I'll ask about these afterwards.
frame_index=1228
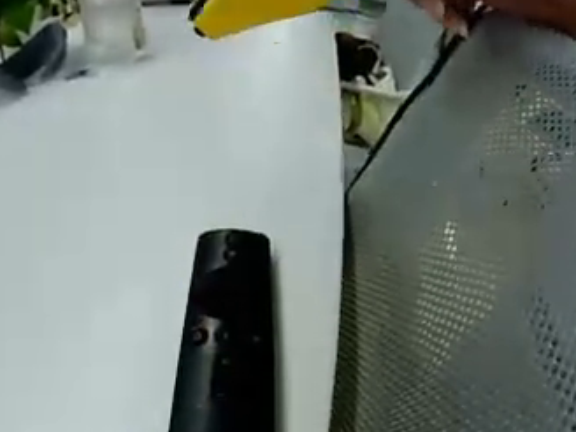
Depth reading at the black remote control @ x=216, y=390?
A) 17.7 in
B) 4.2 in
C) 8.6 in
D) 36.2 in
B) 4.2 in
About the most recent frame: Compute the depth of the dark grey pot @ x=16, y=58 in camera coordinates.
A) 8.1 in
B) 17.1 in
B) 17.1 in
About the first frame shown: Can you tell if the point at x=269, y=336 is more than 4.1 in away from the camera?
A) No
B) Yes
B) Yes
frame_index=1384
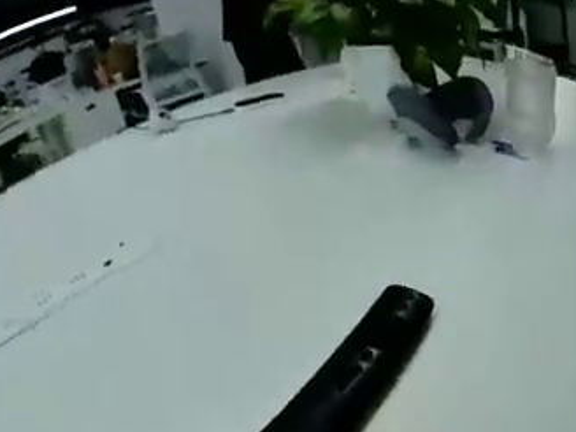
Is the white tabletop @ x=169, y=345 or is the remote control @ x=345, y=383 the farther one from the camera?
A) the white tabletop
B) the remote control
A) the white tabletop
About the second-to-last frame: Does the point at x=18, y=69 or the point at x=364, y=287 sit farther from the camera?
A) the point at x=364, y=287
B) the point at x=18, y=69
B) the point at x=18, y=69
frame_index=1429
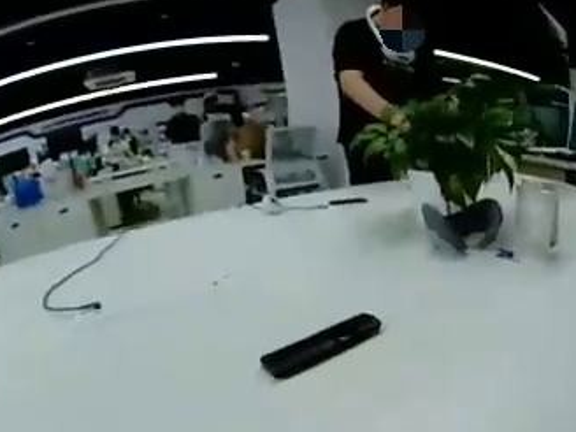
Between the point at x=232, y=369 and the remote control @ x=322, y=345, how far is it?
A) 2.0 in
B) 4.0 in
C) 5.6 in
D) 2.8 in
B) 4.0 in
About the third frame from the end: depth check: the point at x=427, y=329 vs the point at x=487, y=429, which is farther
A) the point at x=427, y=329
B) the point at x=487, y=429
A) the point at x=427, y=329
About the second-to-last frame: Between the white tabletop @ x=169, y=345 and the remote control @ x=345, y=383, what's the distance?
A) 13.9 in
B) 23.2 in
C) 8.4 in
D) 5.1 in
D) 5.1 in
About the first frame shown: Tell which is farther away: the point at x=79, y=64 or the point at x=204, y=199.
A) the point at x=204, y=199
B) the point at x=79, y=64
B) the point at x=79, y=64
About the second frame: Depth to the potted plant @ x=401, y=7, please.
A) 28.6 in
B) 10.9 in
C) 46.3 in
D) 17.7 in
D) 17.7 in
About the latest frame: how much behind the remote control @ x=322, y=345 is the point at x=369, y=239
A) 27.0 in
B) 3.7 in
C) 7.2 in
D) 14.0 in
D) 14.0 in
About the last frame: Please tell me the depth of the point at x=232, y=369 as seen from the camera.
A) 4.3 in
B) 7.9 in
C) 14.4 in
C) 14.4 in
